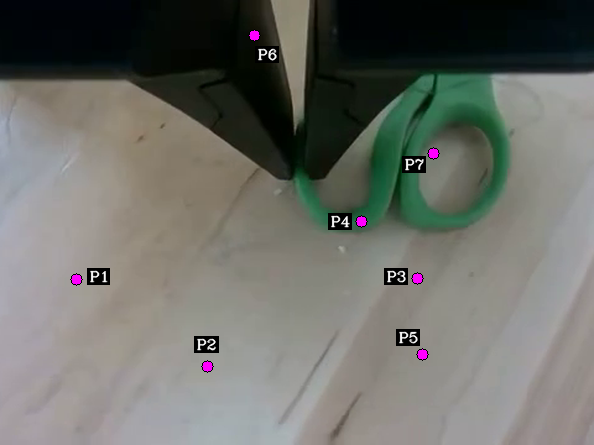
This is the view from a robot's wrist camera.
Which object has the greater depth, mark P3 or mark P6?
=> Mark P3.
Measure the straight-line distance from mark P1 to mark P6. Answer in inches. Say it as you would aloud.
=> Three inches.
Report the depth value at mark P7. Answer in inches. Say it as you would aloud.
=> Five inches.
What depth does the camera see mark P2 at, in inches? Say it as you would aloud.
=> Four inches.
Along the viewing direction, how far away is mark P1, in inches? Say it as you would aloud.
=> Five inches.
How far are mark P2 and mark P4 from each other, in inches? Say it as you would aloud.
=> Two inches.
